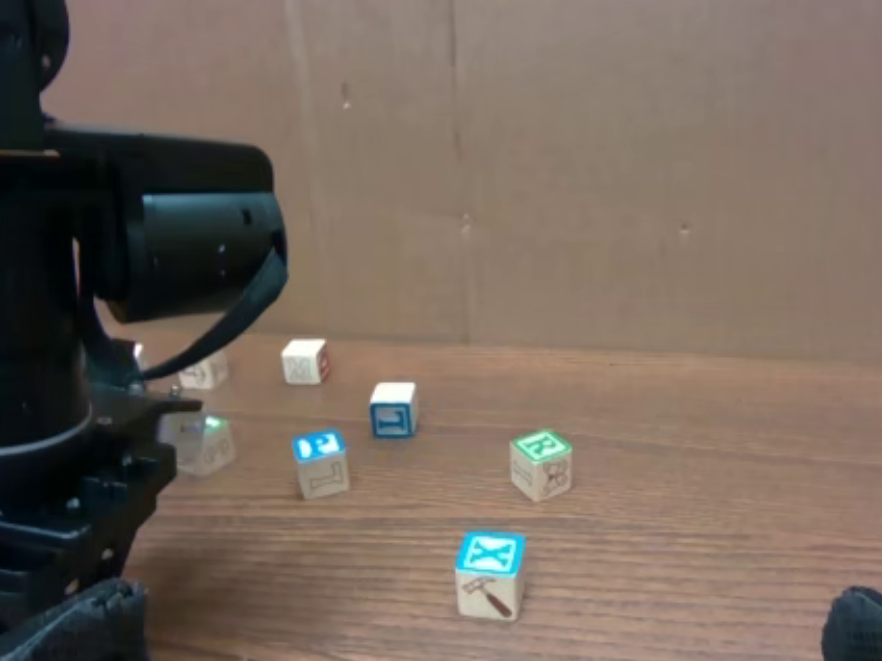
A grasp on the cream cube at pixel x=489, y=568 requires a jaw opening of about 1.2 inches.
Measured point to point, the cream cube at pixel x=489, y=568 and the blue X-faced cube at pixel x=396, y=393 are 7.8 inches apart.
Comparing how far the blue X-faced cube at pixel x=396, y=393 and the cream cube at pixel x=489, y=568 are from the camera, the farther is the blue X-faced cube.
